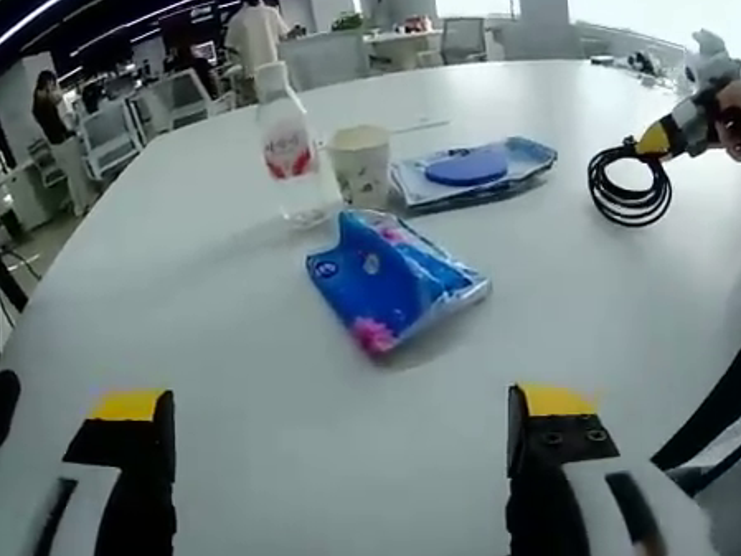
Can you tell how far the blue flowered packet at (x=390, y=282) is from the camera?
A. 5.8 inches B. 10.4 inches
B.
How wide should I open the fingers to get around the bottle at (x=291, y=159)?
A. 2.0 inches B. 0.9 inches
A.
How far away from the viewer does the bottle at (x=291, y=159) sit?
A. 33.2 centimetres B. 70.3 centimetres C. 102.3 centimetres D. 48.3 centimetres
A.
